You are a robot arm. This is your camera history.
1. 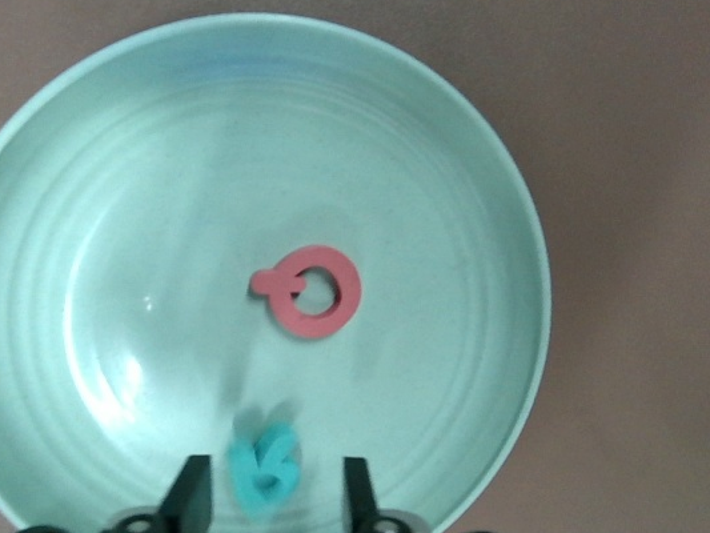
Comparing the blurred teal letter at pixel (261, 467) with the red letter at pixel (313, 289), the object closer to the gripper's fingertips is the blurred teal letter.
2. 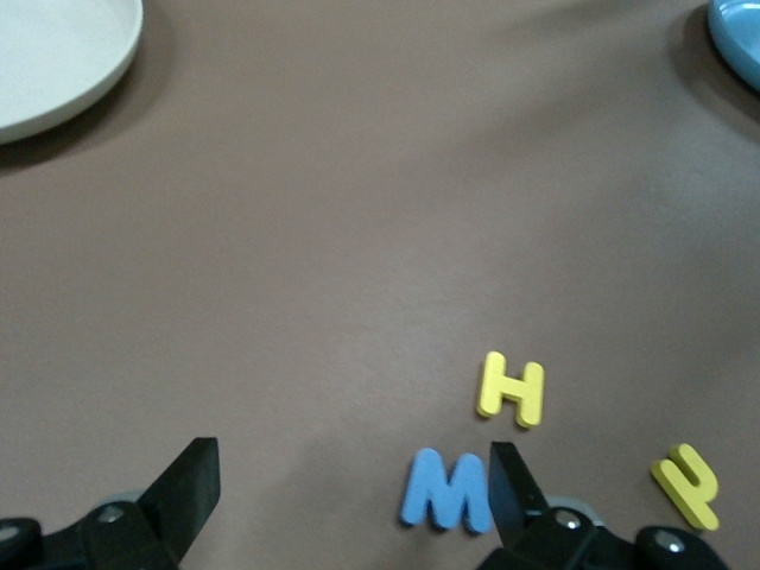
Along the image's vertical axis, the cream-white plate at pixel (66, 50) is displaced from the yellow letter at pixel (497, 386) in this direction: up.
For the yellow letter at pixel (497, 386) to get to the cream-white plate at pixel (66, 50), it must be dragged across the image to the left.
